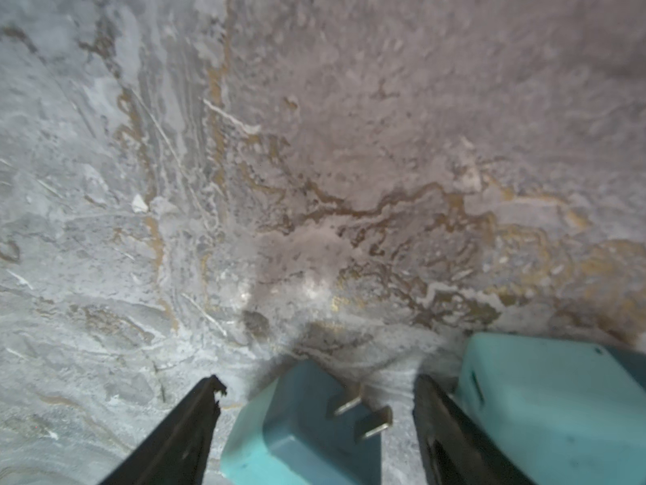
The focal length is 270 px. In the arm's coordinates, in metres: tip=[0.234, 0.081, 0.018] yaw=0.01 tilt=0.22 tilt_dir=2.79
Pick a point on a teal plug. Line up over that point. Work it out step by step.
Teal plug: pixel (304, 437)
Where the gripper would land: (322, 394)
Gap right in the picture ~ -0.002 m
Gap up in the picture ~ 0.001 m
Picture right, in the arm's axes = (cos(yaw), sin(yaw)) = (cos(0.01), sin(0.01)) = (1.000, 0.010)
Picture up, in the arm's axes = (-sin(yaw), cos(yaw)) = (-0.010, 1.000)
Move = gap right * picture right + gap up * picture up = -0.002 * (1.000, 0.010) + 0.001 * (-0.010, 1.000) = (-0.002, 0.001) m
Target = tip + move = (0.234, 0.081) + (-0.002, 0.001) = (0.232, 0.082) m
Length of the move = sqrt((-0.002)**2 + 0.001**2) = 0.002 m
Lined up before moving (within 0.02 m)? 0.002 < 0.02, so yes
